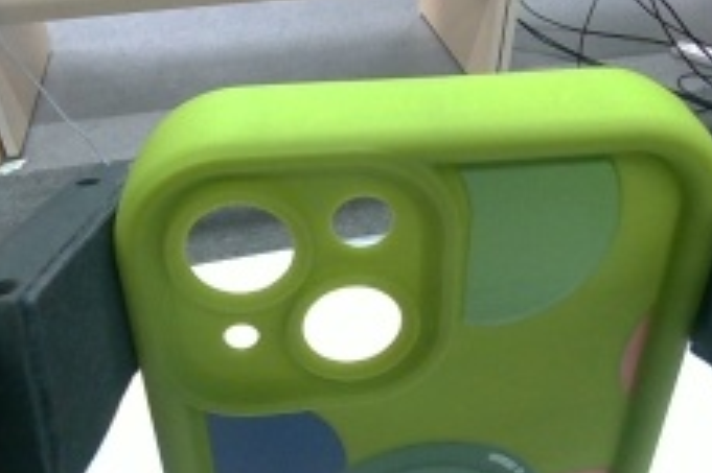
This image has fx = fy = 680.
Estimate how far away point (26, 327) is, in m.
0.065
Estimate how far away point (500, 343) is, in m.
0.091
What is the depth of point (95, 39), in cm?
208.5
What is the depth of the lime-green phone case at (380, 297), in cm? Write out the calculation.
True span ~ 7.4 cm
Opposite edges: (127, 297), (701, 297)
Span in pixels = 701 - 127 = 574 px
Depth = focal length * true span / span in pixels = 680 * 7.4 / 574 = 8.8 cm
